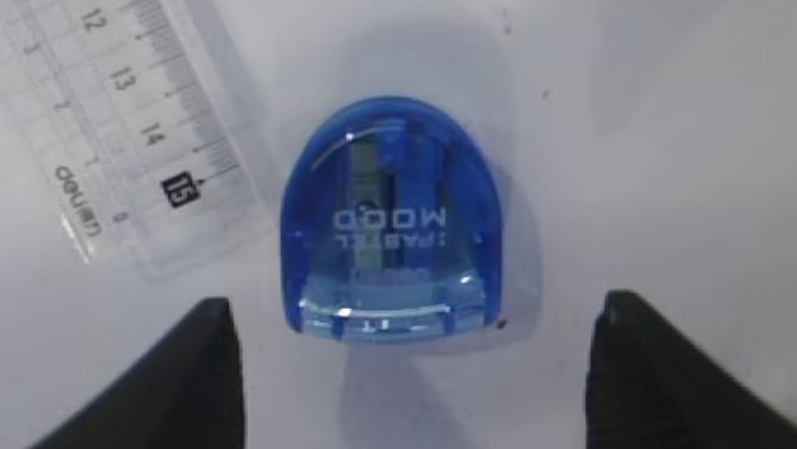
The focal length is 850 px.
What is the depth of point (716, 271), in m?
0.157
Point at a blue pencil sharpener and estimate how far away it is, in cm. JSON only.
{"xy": [392, 212], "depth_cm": 13.3}
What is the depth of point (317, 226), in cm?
13.4
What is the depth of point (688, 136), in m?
0.153
